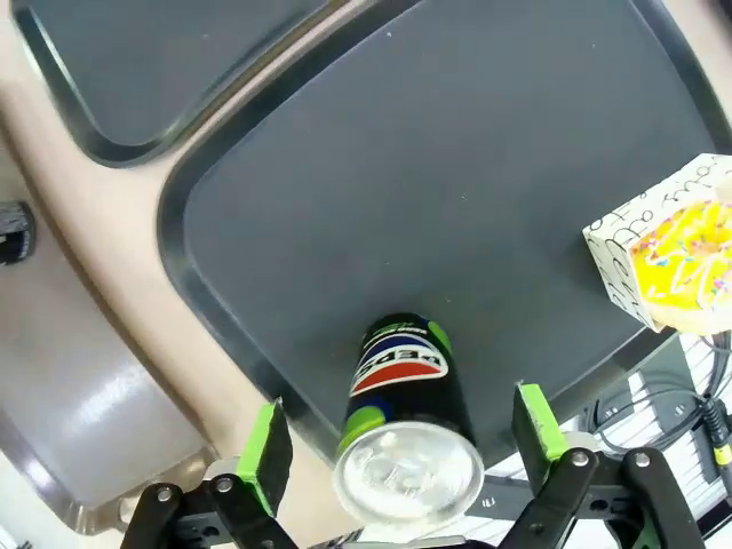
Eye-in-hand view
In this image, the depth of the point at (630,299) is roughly 0.186 m.
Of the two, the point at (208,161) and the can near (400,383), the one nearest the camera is the can near (400,383).
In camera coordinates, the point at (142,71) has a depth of 0.207 m.
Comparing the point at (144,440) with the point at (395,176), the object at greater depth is the point at (144,440).
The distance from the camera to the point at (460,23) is 0.189 m.
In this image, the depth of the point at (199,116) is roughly 0.213 m.
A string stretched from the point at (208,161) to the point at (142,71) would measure 0.078 m.
